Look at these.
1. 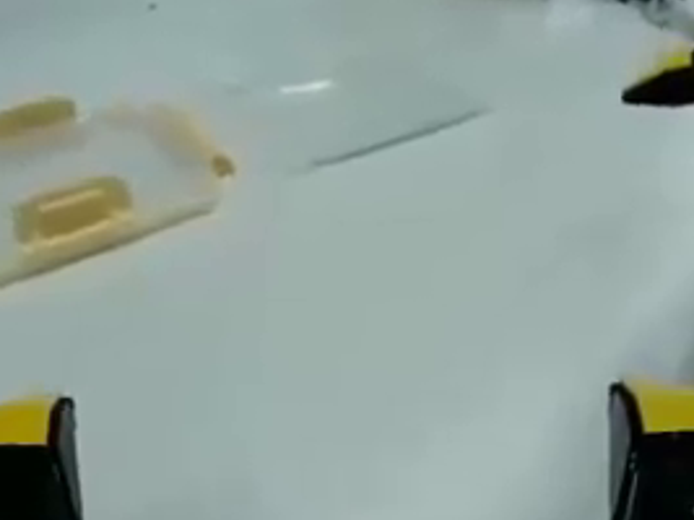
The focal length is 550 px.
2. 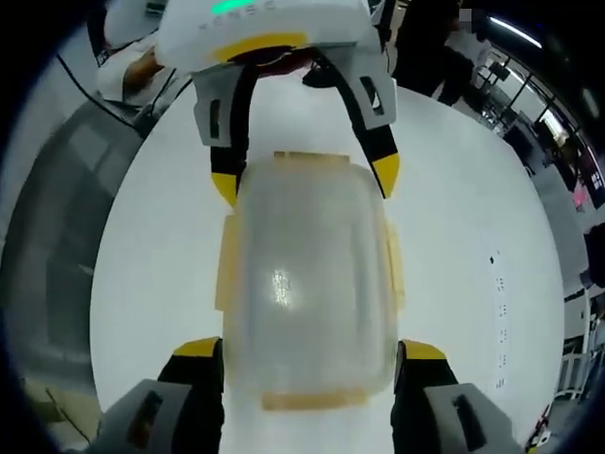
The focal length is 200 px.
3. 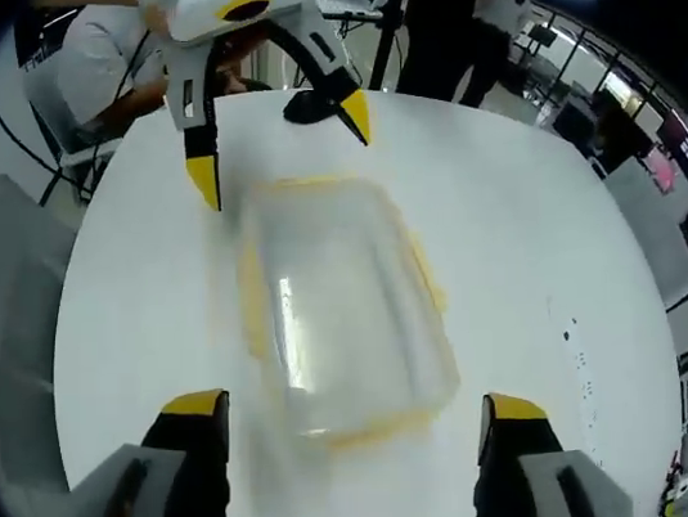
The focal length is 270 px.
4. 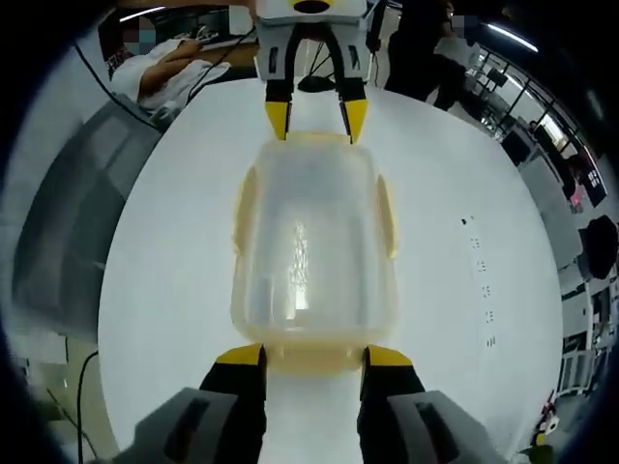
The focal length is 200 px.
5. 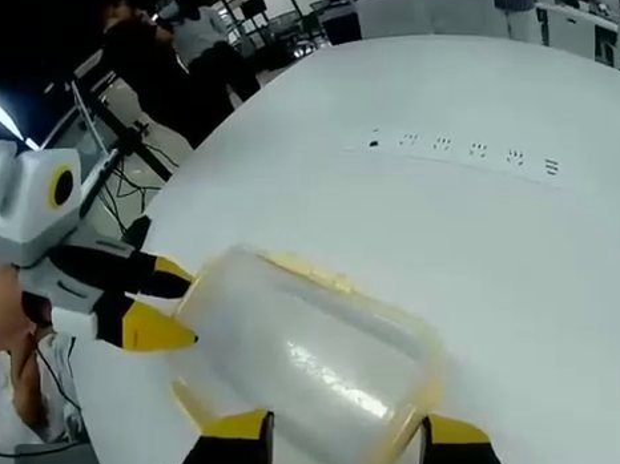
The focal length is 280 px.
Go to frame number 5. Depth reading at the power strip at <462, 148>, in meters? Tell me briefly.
0.273 metres from the camera.
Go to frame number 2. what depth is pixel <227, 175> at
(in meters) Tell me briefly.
About 0.145 metres.
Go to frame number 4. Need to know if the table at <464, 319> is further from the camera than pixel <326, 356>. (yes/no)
yes
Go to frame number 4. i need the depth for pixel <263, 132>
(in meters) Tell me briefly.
I'd say 0.316 metres.
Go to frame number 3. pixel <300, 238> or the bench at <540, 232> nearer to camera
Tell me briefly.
That would be pixel <300, 238>.
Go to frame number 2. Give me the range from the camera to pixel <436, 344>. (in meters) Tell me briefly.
About 0.162 metres.
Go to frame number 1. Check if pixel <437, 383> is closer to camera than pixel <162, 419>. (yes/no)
no
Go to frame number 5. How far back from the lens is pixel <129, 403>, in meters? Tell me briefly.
Somewhere near 0.262 metres.
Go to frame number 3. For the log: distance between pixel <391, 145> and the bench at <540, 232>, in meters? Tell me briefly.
~0.257 metres
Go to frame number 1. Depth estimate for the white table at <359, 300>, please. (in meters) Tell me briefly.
0.262 metres or so.
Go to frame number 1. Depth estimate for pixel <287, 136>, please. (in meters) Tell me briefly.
That's 0.357 metres.
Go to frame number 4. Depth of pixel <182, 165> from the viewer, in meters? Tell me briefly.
Its depth is about 0.274 metres.
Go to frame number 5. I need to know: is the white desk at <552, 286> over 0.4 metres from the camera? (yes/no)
no
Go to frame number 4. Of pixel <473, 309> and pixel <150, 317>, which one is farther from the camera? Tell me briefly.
Probably pixel <473, 309>.
